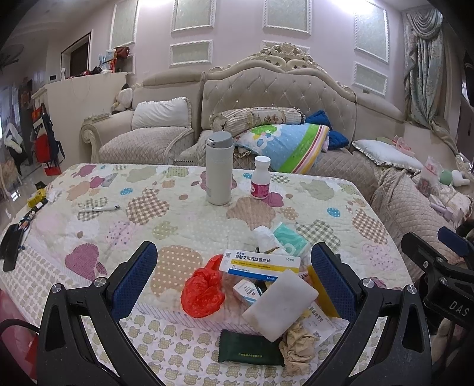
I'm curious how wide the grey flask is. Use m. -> 0.061 m.
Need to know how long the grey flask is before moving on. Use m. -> 0.179 m.
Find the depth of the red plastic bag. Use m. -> 0.216 m.
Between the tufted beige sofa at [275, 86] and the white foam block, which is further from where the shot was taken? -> The tufted beige sofa.
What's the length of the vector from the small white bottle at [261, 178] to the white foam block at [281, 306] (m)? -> 0.322 m.
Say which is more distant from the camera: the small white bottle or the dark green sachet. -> The small white bottle.
